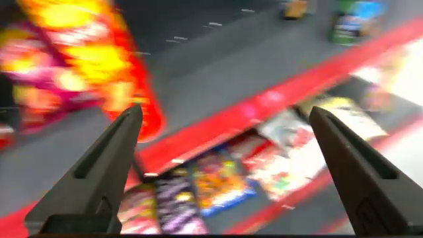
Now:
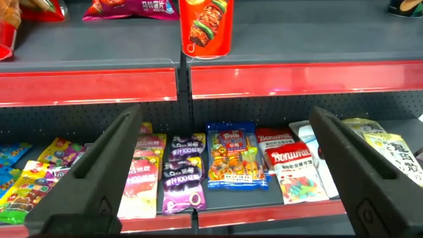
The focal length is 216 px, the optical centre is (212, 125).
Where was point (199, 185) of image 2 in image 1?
[196, 218]
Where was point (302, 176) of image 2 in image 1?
[280, 170]
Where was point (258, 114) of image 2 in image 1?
hidden
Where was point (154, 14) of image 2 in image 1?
[86, 103]
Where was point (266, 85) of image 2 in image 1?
[203, 142]
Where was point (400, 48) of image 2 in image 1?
[296, 62]
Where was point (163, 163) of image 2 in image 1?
[156, 211]
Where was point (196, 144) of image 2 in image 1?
[179, 180]
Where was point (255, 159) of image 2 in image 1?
[234, 172]
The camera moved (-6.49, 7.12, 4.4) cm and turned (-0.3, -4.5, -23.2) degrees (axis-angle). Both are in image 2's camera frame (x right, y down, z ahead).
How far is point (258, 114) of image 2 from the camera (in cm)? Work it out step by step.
Same point in image 1: hidden, so can't triangulate
Estimated depth ≈ 73.3 cm
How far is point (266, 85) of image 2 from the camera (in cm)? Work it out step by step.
Same point in image 1: (203, 142)
Lens distortion: small
With the camera's turn undone = (203, 142) rotated by (0.3, 4.5, 23.2) degrees = (214, 139)
Parallax in y = 139 − 85 = 54 px
Pixels from centre = 139 − 125 = 14 px
Depth = (focal length × move down − pixels from centre × move ahead) ÷ parallax = (216 × 7.12 − 14 × 4.4) ÷ 54 = (1537.92 − 61.6) ÷ 54 = 1476.32 ÷ 54 = 27.3 cm
